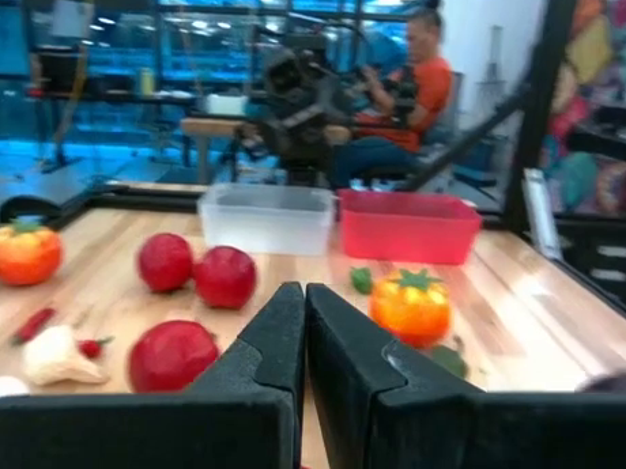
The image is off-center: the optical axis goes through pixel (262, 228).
**Question:** Give me the signed offset of the garlic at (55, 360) from the camera along each of the axes x right, y down, z forward, in centimeters.
**Answer:** (-16.0, 10.2, 33.7)

